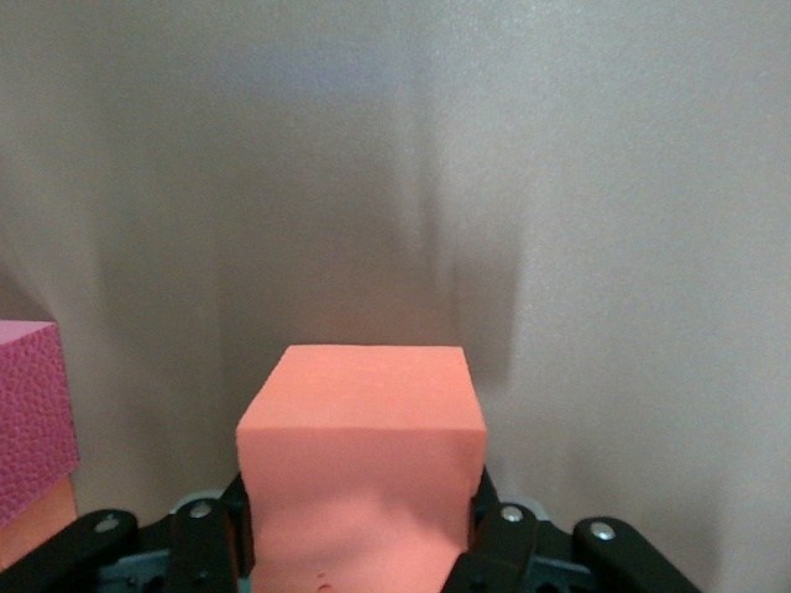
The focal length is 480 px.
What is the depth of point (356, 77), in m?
0.150
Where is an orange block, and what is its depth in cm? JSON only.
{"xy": [361, 439], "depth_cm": 11.5}
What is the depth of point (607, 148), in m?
0.153
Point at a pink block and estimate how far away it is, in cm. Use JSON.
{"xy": [37, 429], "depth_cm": 16.7}
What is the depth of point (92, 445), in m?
0.186
